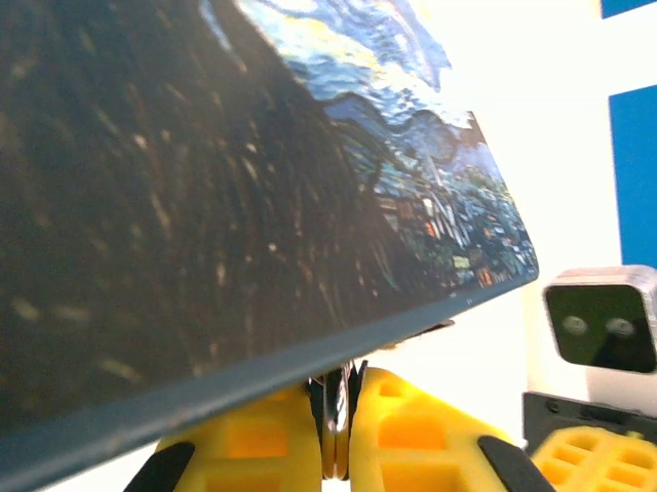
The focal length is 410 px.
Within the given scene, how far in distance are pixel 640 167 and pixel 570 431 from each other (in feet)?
1.732

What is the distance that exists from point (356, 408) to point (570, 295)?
0.154 metres

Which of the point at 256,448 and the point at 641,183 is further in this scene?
the point at 641,183

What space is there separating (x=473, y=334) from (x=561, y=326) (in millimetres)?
229

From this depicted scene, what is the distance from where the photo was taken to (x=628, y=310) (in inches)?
6.65

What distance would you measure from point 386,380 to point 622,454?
12.8 centimetres

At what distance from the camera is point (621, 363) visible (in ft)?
0.577

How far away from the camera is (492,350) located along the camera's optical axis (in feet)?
1.502

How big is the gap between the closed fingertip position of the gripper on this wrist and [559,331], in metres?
0.145

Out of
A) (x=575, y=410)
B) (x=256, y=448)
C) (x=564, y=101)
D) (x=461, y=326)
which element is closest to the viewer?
(x=256, y=448)

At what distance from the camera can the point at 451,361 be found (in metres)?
0.355

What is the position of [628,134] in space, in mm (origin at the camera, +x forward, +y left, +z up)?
(552, -414, 153)

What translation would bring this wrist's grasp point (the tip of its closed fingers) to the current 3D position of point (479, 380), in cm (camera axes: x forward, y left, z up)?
(32.0, -15.3, -10.5)

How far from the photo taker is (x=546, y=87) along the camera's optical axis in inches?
24.01

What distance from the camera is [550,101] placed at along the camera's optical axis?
607 mm

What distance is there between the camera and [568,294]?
0.185 metres

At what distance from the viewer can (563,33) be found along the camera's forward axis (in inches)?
23.63

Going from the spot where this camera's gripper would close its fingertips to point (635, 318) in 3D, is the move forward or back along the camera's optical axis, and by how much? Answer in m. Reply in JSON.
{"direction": "forward", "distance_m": 0.074}

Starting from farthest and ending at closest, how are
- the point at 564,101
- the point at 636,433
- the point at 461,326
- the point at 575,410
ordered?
the point at 564,101, the point at 461,326, the point at 575,410, the point at 636,433

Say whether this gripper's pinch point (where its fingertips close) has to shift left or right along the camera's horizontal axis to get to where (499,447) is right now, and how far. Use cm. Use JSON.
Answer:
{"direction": "right", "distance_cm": 2.4}

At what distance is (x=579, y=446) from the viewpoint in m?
0.162

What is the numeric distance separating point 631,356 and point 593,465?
5.4 centimetres

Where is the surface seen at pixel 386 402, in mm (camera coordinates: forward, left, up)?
(75, -11, -29)

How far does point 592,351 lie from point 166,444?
0.189 metres

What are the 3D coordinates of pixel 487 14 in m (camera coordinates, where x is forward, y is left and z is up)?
(0.551, -0.218, 0.318)

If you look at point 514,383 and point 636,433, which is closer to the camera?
point 636,433

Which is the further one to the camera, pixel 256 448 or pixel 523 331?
pixel 523 331
